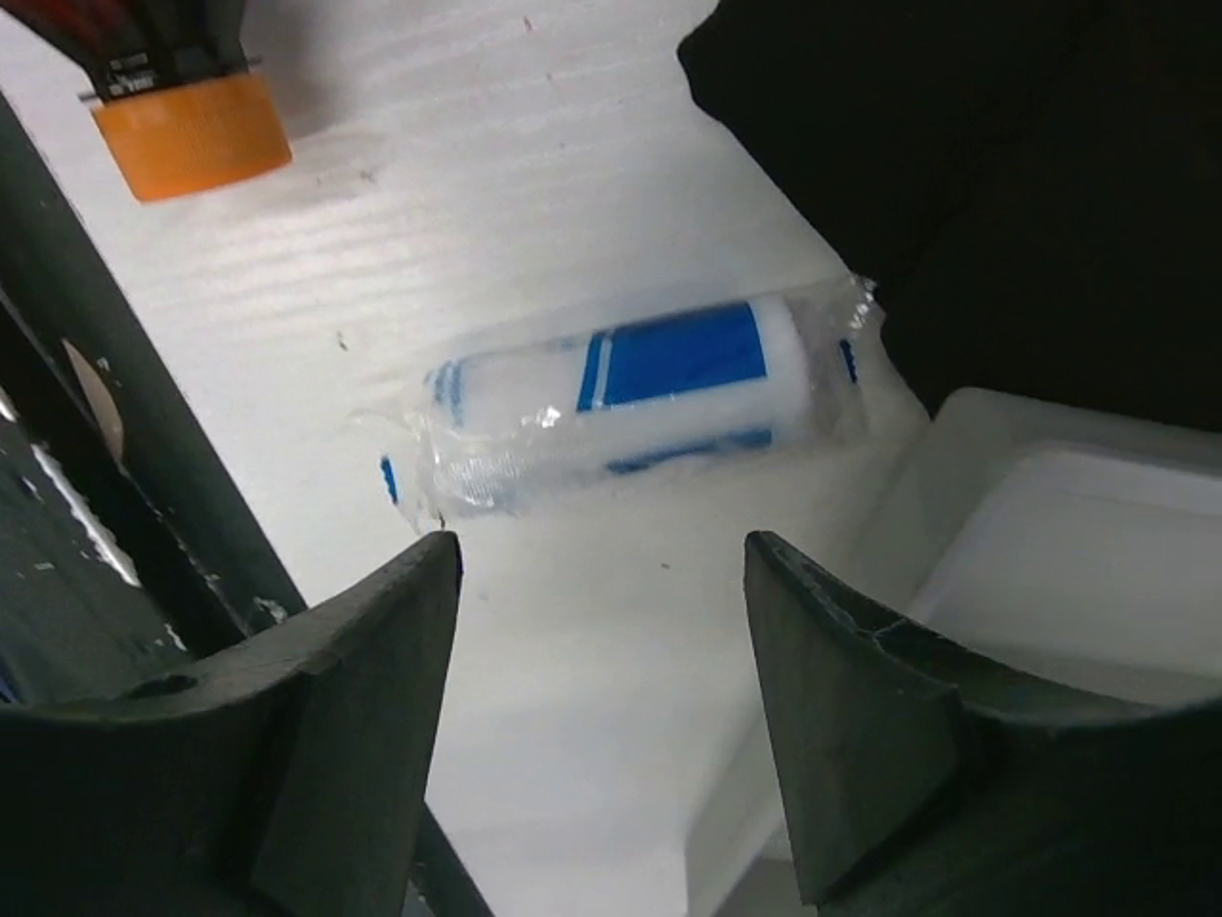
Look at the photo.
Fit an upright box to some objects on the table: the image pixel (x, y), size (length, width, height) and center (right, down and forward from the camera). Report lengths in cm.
plastic wrapped white roll: [503, 426]; [9.4, 3.1, 2.8]; [0.1, -1.6, 16.9] cm

